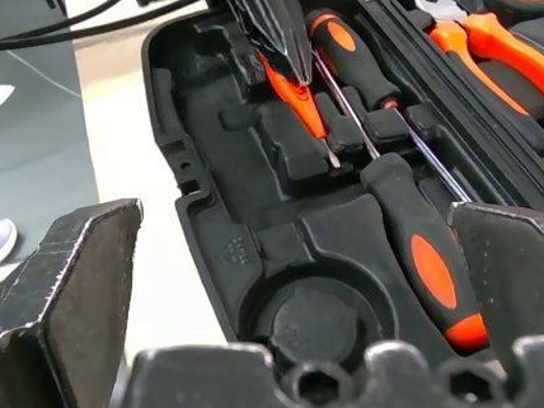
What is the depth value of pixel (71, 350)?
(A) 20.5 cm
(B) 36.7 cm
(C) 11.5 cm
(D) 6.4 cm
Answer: D
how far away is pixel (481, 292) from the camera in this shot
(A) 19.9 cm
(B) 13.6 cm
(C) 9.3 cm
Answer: C
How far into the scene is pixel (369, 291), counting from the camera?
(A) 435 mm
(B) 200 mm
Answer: B
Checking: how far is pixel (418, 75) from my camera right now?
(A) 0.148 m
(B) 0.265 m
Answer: B
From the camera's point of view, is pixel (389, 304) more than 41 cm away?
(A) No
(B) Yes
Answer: A
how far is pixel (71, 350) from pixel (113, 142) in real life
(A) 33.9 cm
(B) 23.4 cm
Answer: B
